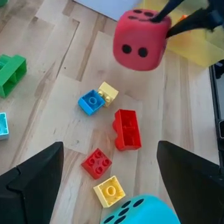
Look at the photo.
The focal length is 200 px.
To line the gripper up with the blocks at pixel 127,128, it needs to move 4.1 centimeters right.
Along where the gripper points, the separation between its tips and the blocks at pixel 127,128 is 19.6 centimeters.
